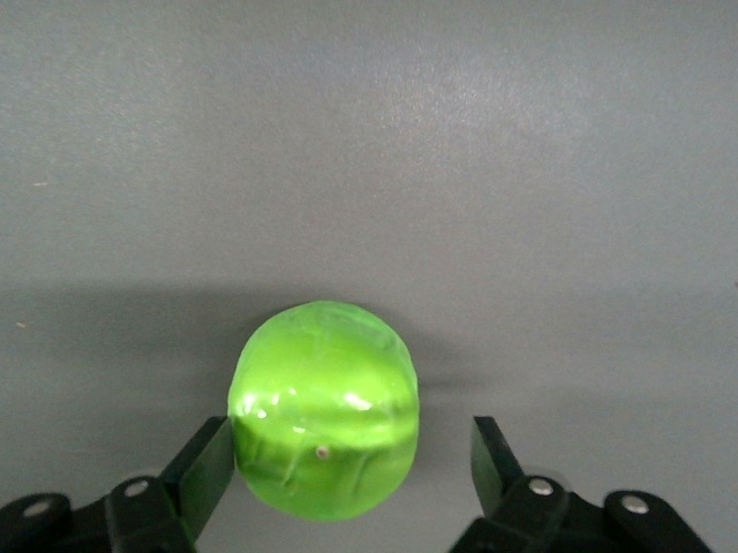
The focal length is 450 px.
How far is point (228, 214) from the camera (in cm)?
19.7
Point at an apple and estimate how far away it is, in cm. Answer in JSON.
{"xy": [323, 403], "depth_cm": 13.9}
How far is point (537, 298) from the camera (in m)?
0.21
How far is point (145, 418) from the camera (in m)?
0.21
